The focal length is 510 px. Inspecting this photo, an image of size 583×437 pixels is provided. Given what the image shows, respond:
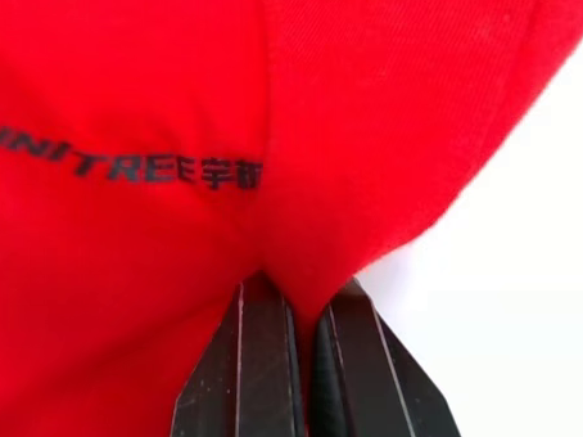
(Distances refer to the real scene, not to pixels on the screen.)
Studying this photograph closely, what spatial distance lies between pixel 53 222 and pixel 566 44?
89mm

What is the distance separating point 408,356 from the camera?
6.7 cm

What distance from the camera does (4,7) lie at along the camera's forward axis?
0.288ft

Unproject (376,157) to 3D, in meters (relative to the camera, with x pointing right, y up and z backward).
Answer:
(0.012, 0.009, -0.072)

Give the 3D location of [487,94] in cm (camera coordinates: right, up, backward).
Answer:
(2.7, 1.7, -6.9)

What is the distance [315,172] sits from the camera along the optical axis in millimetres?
74

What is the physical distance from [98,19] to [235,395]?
0.07 meters

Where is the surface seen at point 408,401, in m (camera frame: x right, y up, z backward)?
(0.015, -0.023, -0.063)

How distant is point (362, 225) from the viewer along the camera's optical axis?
0.236 feet

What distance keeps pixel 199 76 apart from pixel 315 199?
3.1 cm

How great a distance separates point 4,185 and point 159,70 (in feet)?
0.12

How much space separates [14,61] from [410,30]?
2.77 inches

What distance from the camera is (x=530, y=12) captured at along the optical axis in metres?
0.07

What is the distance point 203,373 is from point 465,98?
5.1 cm

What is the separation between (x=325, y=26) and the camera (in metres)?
0.07

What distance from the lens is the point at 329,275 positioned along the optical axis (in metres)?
0.07

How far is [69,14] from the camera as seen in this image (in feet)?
0.29

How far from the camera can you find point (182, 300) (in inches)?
3.71
